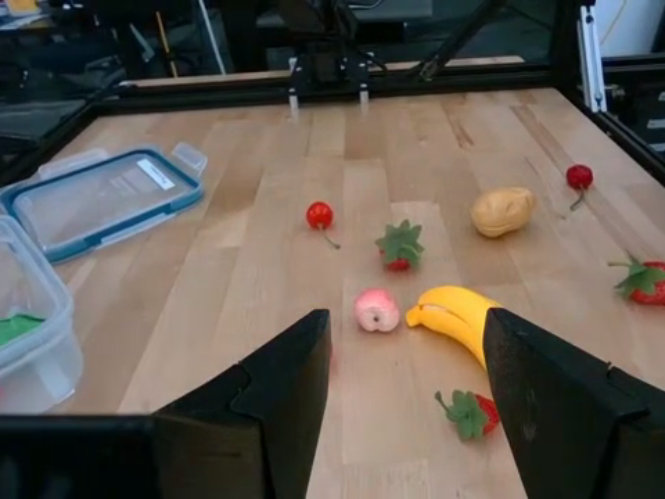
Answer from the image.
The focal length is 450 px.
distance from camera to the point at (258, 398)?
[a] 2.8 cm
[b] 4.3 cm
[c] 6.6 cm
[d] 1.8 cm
[c] 6.6 cm
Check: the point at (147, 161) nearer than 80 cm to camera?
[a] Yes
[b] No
[a] Yes
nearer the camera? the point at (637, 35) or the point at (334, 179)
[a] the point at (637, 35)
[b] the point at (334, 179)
[b] the point at (334, 179)
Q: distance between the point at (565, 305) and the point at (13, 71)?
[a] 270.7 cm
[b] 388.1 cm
[b] 388.1 cm
